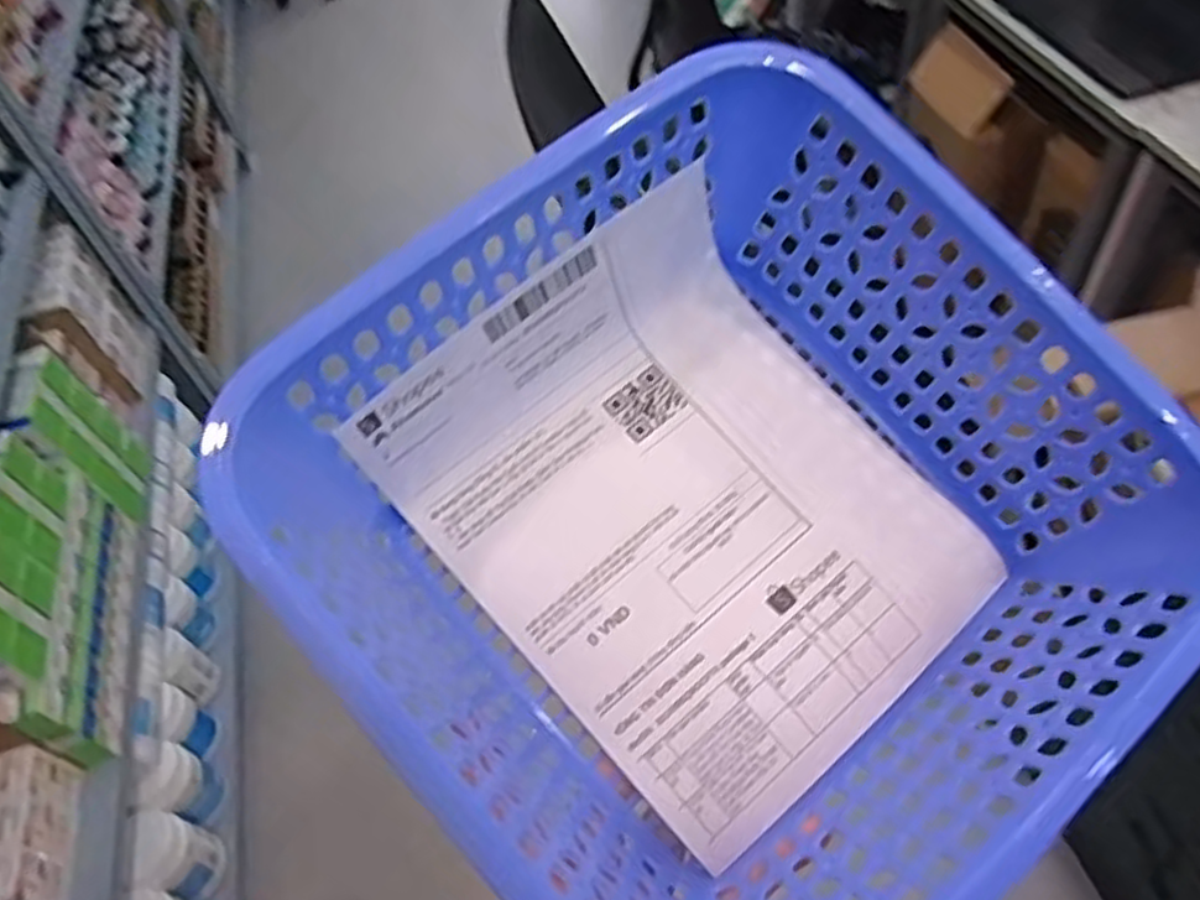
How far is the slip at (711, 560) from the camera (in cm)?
27.7
